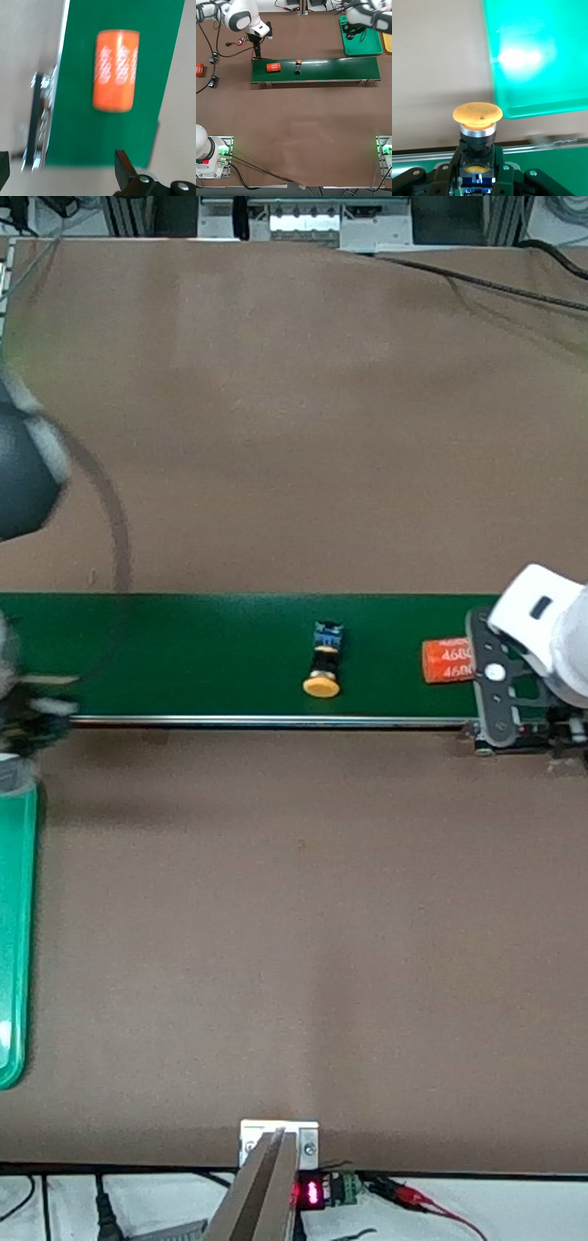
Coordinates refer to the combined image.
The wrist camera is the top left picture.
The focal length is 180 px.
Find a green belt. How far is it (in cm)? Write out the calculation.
Pixel: (77, 112)
Opposite edges: (60, 62), (168, 76)
Apparent size = √((168 − 60)² + (76 − 62)²) = 109 px
True size ≈ 14.3 cm
Depth = focal length × true size / apparent size = 180 × 14.3 / 109 = 23.6 cm
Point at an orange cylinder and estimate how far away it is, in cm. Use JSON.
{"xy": [116, 76], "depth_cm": 20.3}
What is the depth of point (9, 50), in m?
0.263
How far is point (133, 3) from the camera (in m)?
0.215
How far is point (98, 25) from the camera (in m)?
0.212
